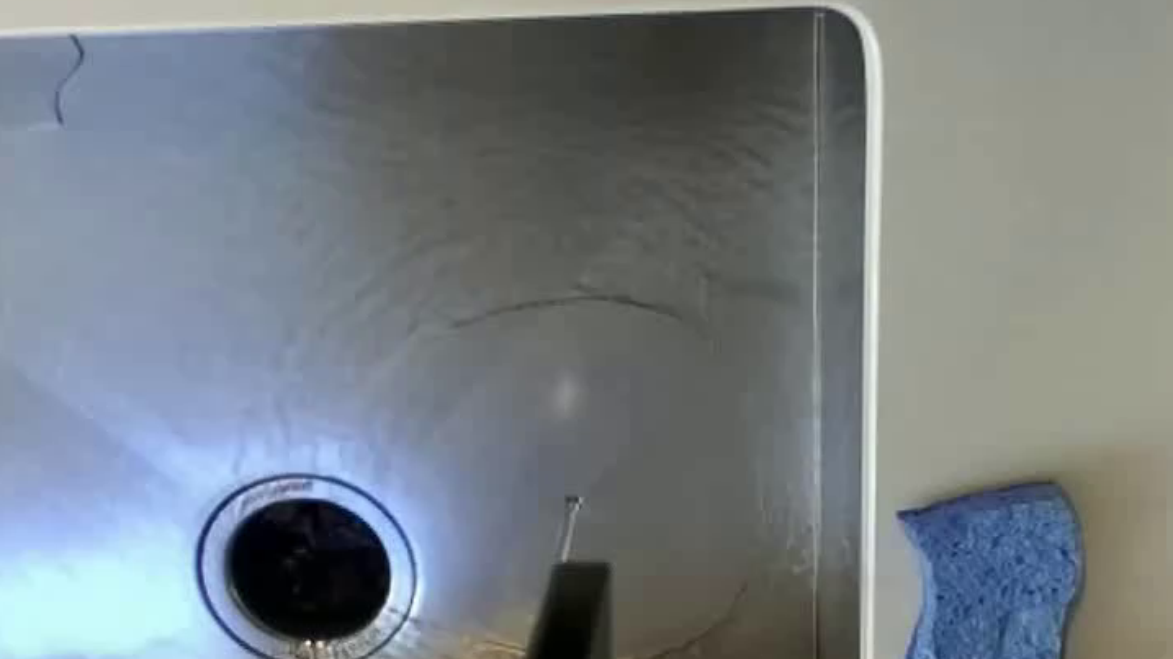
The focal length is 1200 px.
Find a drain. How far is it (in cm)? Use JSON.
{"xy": [306, 555], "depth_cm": 65.4}
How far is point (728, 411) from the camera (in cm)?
63.4
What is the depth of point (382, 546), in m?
0.654
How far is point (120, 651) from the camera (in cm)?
66.8
